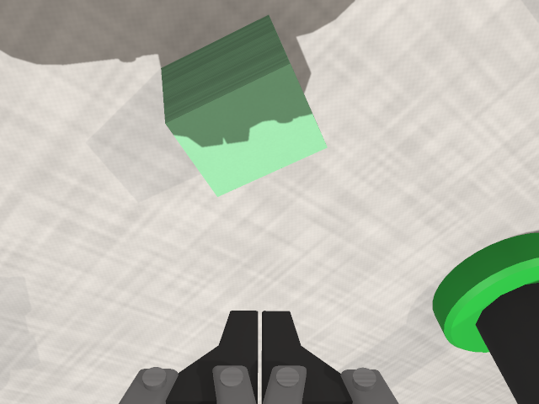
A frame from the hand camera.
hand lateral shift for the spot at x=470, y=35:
8 cm to the right.
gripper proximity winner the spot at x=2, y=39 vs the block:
The block.
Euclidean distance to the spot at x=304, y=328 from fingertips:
19 cm.
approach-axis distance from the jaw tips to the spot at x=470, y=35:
11 cm.
